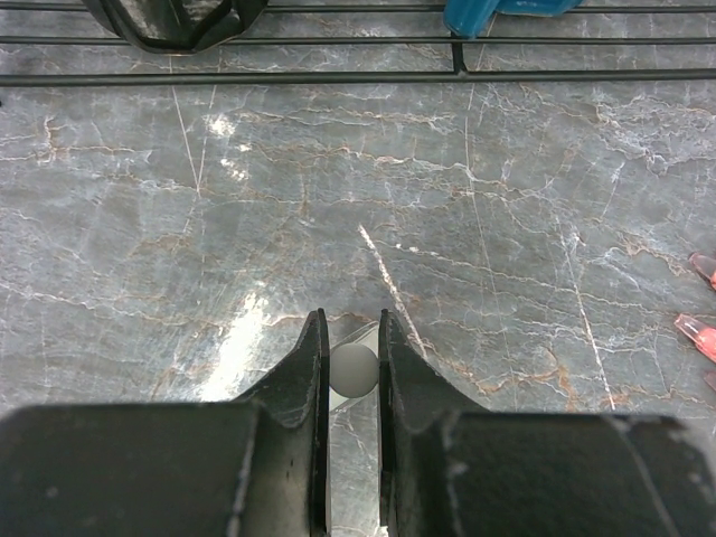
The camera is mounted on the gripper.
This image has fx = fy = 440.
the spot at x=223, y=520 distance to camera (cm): 4.0
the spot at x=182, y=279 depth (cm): 19.5
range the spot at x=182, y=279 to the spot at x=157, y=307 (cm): 1.6
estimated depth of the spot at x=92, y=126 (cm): 20.0
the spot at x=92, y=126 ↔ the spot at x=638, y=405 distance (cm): 28.2
